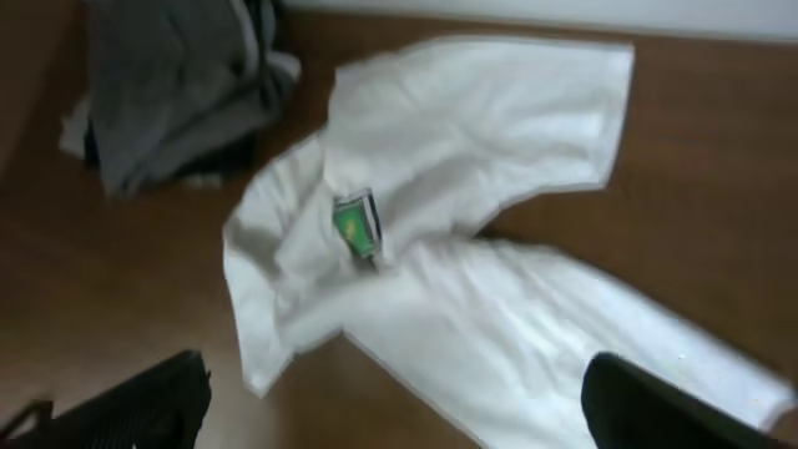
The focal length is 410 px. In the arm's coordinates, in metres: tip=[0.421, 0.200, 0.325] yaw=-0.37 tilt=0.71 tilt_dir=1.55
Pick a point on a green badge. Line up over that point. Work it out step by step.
Green badge: pixel (358, 218)
Going straight down, the gripper lands at: (490, 331)
Error right in the image ≈ -0.137 m
Error up in the image ≈ 0.120 m
Image right, in the arm's axes = (cos(yaw), sin(yaw)) = (cos(-0.37), sin(-0.37)) = (0.932, -0.362)
Image up, in the arm's axes = (-sin(yaw), cos(yaw)) = (0.362, 0.932)
Move = error right * image right + error up * image up = -0.137 * (0.932, -0.362) + 0.120 * (0.362, 0.932) = (-0.084, 0.161) m
New position = tip + move = (0.421, 0.200) + (-0.084, 0.161) = (0.337, 0.361) m
Length of the move = sqrt((-0.084)^2 + 0.161^2) = 0.182 m
Already lined up (within 0.02 m)? 0.182 >= 0.02, so no
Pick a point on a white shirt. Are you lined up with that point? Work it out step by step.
White shirt: pixel (461, 250)
Going straight down, the gripper lands at: (490, 331)
Error right in the image ≈ -0.020 m
Error up in the image ≈ 0.076 m
Image right, in the arm's axes = (cos(yaw), sin(yaw)) = (cos(-0.37), sin(-0.37)) = (0.932, -0.362)
Image up, in the arm's axes = (-sin(yaw), cos(yaw)) = (0.362, 0.932)
Move = error right * image right + error up * image up = -0.020 * (0.932, -0.362) + 0.076 * (0.362, 0.932) = (0.009, 0.078) m
New position = tip + move = (0.421, 0.200) + (0.009, 0.078) = (0.430, 0.278) m
Length of the move = sqrt(0.009^2 + 0.078^2) = 0.079 m
Lined up (within 0.02 m)? 0.079 >= 0.02, so no
